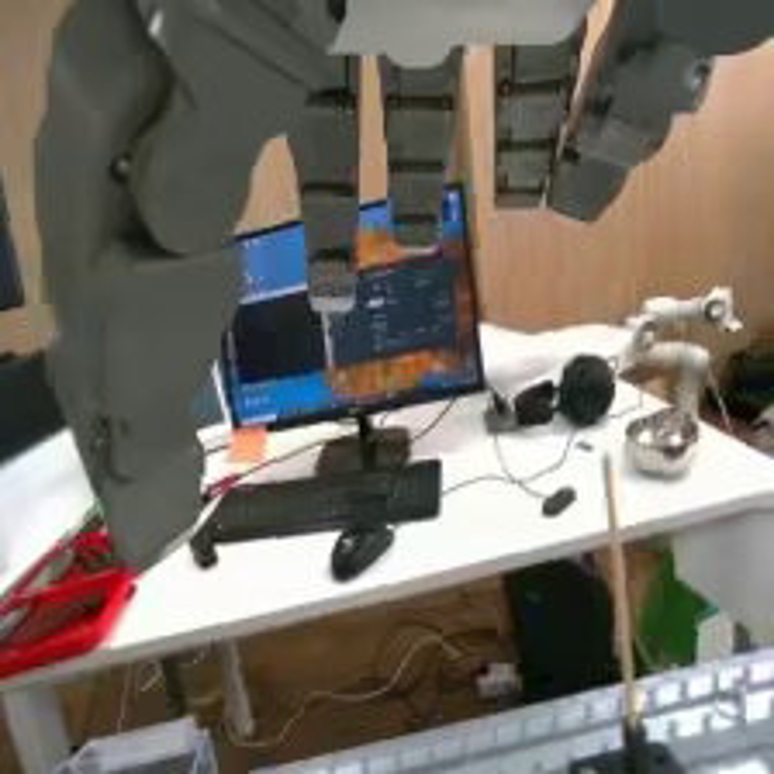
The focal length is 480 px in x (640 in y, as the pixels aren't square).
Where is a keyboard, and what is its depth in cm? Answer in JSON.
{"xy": [412, 492], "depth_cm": 83.2}
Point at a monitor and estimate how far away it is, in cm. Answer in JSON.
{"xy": [409, 336], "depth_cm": 98.6}
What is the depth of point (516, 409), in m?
1.015
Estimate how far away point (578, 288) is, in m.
2.528
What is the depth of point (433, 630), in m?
1.702
